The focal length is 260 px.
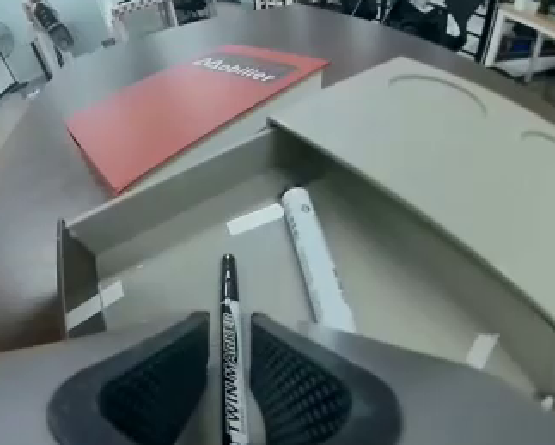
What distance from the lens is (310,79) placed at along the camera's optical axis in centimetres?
23.9

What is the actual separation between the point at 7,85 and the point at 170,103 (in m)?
5.502

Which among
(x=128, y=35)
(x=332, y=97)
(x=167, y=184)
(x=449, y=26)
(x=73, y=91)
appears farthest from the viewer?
(x=128, y=35)

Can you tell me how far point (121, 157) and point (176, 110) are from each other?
6.8 centimetres

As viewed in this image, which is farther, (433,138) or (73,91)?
(73,91)

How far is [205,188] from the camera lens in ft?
0.532

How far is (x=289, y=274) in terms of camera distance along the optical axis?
14.1 cm

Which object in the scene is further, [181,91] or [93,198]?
[181,91]

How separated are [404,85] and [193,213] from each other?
0.636ft

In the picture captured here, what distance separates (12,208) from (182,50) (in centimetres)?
42.7

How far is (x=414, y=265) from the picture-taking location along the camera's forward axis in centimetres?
14.0

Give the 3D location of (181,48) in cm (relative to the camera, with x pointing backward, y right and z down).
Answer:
(-44.2, -19.0, -36.1)

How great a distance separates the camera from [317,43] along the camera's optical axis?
0.407 metres

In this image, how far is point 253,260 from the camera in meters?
0.147

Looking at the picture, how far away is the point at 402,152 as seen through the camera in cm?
13.6

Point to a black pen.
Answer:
[229,358]

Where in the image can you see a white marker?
(315,255)

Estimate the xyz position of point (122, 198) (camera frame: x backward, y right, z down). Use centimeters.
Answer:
(-13.1, -8.8, -1.3)

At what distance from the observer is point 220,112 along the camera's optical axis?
19.0 cm
